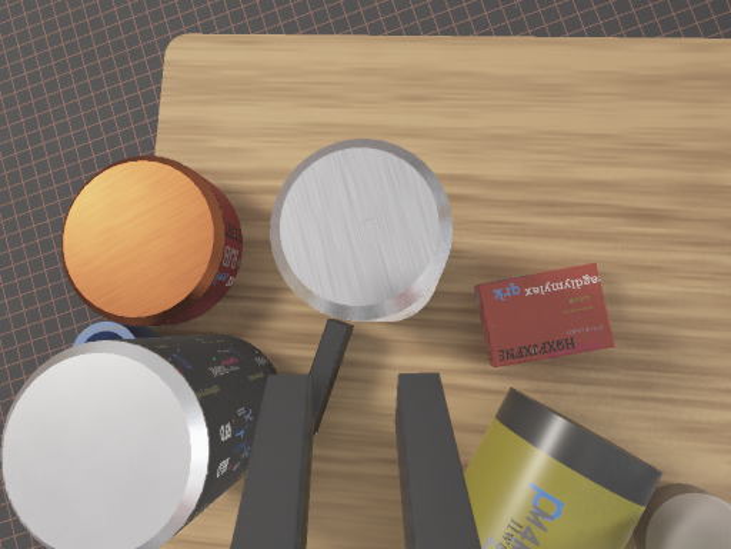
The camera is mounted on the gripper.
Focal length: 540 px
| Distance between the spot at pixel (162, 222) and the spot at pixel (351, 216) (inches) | 5.8 |
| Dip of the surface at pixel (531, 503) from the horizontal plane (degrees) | 23 |
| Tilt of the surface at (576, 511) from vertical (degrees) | 89 |
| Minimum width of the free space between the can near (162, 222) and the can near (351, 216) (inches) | 2.0 |
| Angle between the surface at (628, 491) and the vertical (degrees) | 62 |
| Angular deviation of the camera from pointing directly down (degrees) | 8 |
